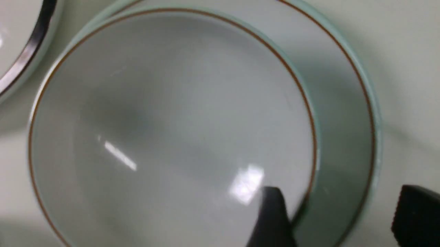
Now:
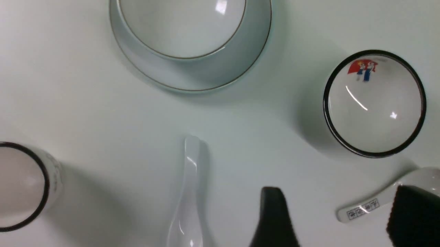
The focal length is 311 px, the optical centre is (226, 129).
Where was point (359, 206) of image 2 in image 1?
out of view
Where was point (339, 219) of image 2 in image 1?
out of view
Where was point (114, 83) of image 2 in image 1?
out of view
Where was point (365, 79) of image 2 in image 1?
out of view
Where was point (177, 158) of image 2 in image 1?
out of view
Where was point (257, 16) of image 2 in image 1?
[339, 131]
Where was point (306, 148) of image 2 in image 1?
out of view
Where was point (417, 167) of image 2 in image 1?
out of view
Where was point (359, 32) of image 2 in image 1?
out of view
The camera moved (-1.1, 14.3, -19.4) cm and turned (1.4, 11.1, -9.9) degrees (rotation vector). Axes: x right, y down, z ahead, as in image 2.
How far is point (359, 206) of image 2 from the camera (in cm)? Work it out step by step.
In image 1: out of view, so can't triangulate
Depth ≈ 37.3 cm
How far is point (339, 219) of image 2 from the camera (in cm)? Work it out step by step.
In image 1: out of view, so can't triangulate
Depth ≈ 37.9 cm
